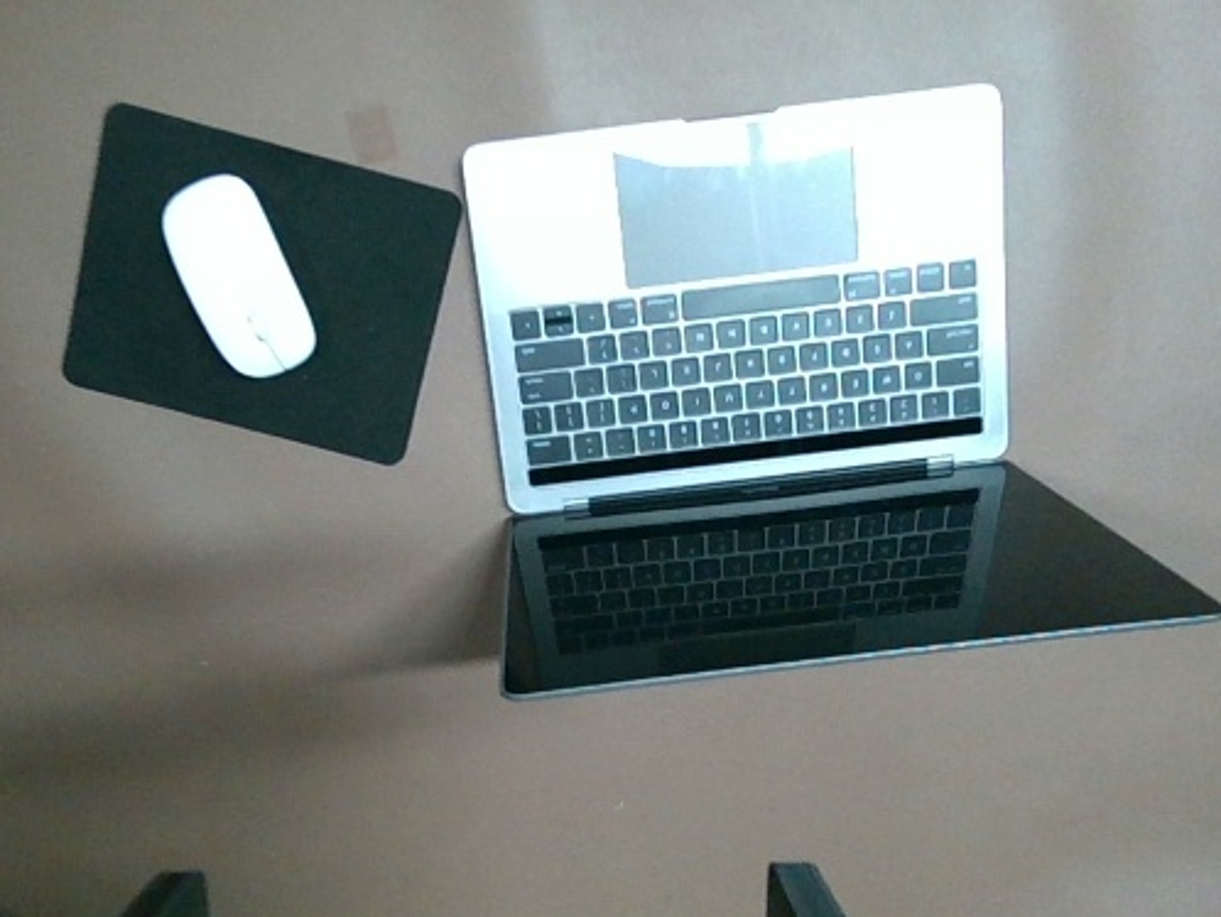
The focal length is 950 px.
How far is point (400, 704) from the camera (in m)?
0.601
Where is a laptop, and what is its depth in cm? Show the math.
Location: (744, 310)
Edges: (494, 409), (1005, 370)
Size in the image = √((1005 - 494)² + (409 - 370)²) = 512 px
Actual size ≈ 30.3 cm
Depth = focal length · actual size / size in the image = 950 · 30.3 / 512 = 56.2 cm
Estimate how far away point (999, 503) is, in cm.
51.6
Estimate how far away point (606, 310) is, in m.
0.549
